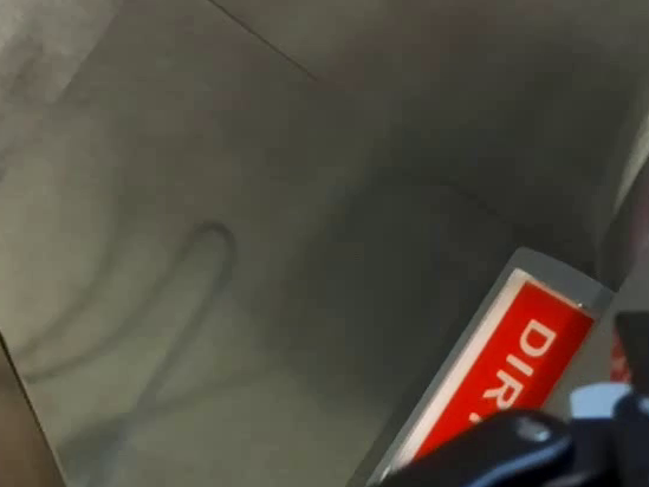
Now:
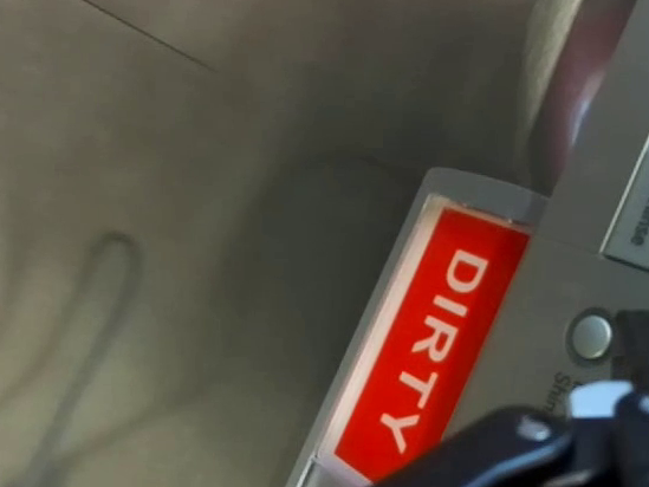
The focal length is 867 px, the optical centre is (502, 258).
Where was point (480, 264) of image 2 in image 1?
[549, 335]
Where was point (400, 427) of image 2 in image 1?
hidden
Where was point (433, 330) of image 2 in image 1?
[502, 382]
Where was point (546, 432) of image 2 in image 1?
on the gripper
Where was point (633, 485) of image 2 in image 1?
on the gripper
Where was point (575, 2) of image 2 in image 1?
out of view
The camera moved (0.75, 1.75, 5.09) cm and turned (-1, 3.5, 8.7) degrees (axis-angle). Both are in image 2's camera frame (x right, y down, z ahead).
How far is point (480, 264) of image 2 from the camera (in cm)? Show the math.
Match in image 1: (549, 335)
Lens distortion: small
Without the rotation = (549, 335) rotated by (1, -3.5, -8.7) degrees = (506, 316)
Shift in y = 316 - 264 = 52 px
Pixels from centre = 316 - 258 = 58 px
Depth = (focal length · move down - pixels from centre · move ahead) / shift = (867 · 1.75 - 58 · 5.09) / 52 = (1517.25 - 295.22) / 52 = 1222.03 / 52 = 23.5 cm
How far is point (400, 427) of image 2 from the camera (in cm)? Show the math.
Match in image 1: hidden, so can't triangulate
Depth by eye ≈ 23.1 cm
